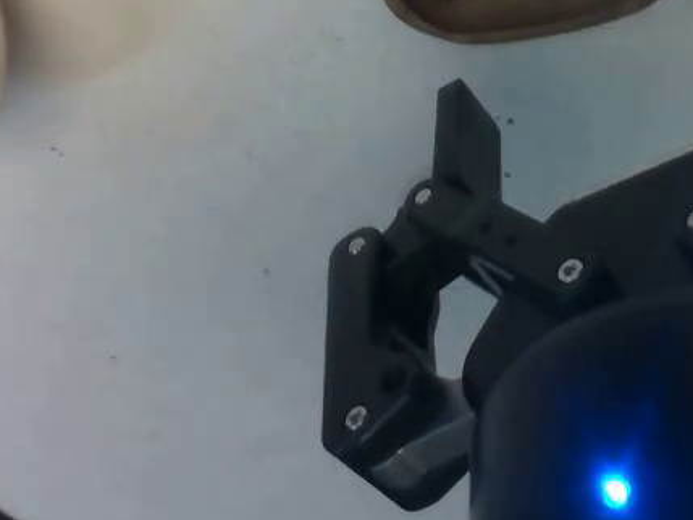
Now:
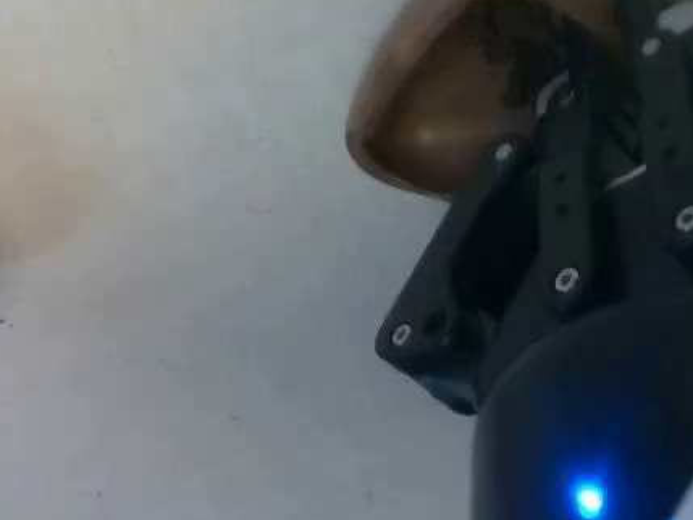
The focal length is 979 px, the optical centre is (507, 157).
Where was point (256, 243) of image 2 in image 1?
[325, 74]
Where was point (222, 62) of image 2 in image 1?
out of view
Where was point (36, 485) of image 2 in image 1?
[56, 343]
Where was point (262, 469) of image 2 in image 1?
[287, 332]
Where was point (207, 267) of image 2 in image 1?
[274, 98]
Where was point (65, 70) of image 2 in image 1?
out of view
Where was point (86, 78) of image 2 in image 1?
out of view
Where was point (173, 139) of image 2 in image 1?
out of view
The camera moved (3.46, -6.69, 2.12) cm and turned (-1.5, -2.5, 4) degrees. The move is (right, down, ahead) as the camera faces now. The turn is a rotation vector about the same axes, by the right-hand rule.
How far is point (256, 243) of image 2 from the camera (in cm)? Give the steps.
Match in image 1: (325, 74)
Lens distortion: small
Without the rotation = (325, 74) rotated by (1.5, 2.5, -4) degrees = (362, 60)
Disparity in y = 60 - 243 = -183 px
Pixels from centre = 60 - 157 = -97 px
Depth = (focal length * move down - pixels from centre * move ahead) / disparity = (979 * (-6.69) - (-97) * 2.12) / (-183) = (-6549.51 - (-205.64)) / (-183) = -6343.87 / (-183) = 34.7 cm
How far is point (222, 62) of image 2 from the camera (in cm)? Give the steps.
Match in image 1: out of view, so can't triangulate
Depth: about 29.2 cm
